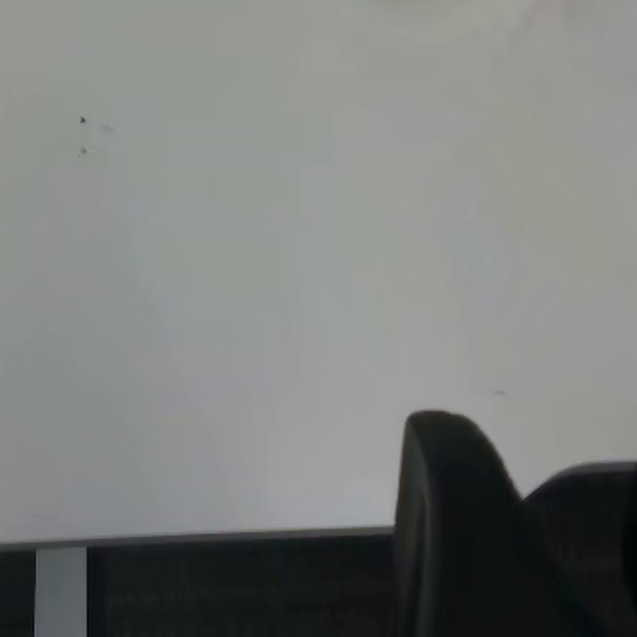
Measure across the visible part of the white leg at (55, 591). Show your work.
Actual span ~ 5.8 cm
Edges: (35, 591), (85, 591)
Span in the image = 85 - 35 = 50 px
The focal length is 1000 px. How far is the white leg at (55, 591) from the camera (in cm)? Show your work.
Depth = focal length * actual span / span in the image = 1000 * 5.8 / 50 = 116.0 cm
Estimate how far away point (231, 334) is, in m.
0.512
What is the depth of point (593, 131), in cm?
56.3
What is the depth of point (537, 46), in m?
0.591
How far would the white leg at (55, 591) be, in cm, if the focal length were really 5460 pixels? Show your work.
Depth = focal length * actual span / span in the image = 5460 * 5.8 / 50 = 633.4 cm
